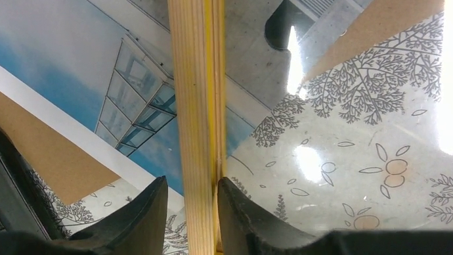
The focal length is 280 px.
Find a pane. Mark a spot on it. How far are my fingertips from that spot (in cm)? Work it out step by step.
Where the fingertips would meet: pixel (192, 184), depth ≈ 14.9 cm
Pane: pixel (126, 99), depth ≈ 15.1 cm
Forward = object depth - fingertip depth = 15.1 - 14.9 = 0.2 cm
Right of the fingertips ≈ -3.5 cm
Down from the fingertips ≈ -4.5 cm
Total distance = √(forward² + right² + down²) = √(0.2² + (-3.5)² + (-4.5)²) = 5.7 cm
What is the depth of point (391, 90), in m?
0.126
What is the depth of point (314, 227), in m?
0.165
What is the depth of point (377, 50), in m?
0.121
